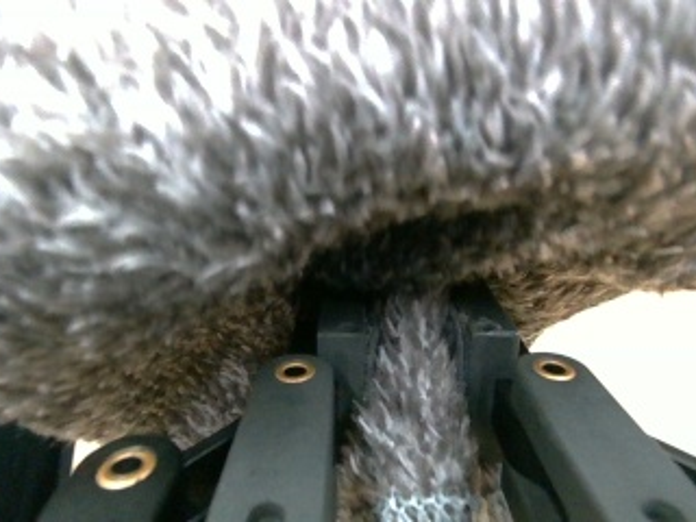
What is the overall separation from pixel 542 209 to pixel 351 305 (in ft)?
0.114

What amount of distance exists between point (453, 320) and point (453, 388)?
1.1cm

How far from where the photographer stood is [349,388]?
0.258 feet

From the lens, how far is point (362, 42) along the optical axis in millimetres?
49

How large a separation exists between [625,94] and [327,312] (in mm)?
53

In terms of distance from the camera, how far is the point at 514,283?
3.61 inches

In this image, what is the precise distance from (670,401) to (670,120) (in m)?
0.161

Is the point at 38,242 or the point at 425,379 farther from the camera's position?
the point at 425,379

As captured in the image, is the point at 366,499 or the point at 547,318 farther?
the point at 547,318

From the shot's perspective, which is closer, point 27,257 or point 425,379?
point 27,257

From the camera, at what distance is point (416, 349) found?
0.080m

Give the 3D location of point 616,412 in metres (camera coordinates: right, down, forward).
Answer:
(0.037, 0.021, 0.063)

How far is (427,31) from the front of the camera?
0.161 feet

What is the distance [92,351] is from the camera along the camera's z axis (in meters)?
0.065

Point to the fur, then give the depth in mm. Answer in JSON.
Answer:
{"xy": [333, 164], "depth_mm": 55}

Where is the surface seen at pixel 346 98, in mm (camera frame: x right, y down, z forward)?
(0, -18, 51)

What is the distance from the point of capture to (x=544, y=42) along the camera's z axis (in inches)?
1.99

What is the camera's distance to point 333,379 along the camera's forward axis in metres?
0.074
